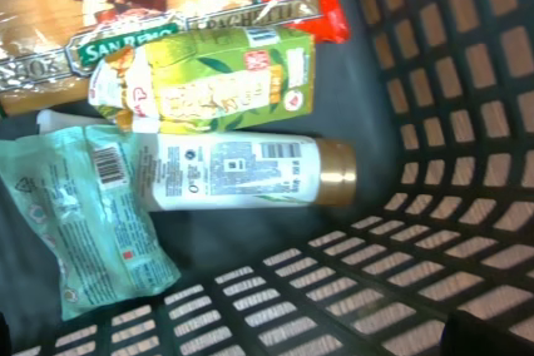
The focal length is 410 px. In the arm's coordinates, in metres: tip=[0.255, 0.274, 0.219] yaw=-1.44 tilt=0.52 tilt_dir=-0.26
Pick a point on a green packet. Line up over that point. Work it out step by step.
Green packet: pixel (67, 172)
Spot straight below the gripper: (160, 251)
Offset right in the image ≈ -0.052 m
Offset up in the image ≈ 0.046 m
Image right, in the arm's axes = (cos(yaw), sin(yaw)) = (cos(-1.44), sin(-1.44)) = (0.130, -0.991)
Image up, in the arm's axes = (-sin(yaw), cos(yaw)) = (0.991, 0.130)
Move = offset right × image right + offset up × image up = -0.052 × (0.130, -0.991) + 0.046 × (0.991, 0.130) = (0.039, 0.058) m
New position = tip + move = (0.255, 0.274) + (0.039, 0.058) = (0.294, 0.332) m
Length of the move = √(0.039² + 0.058²) = 0.070 m
Already lined up (within 0.02 m)? 0.070 ≥ 0.02, so no
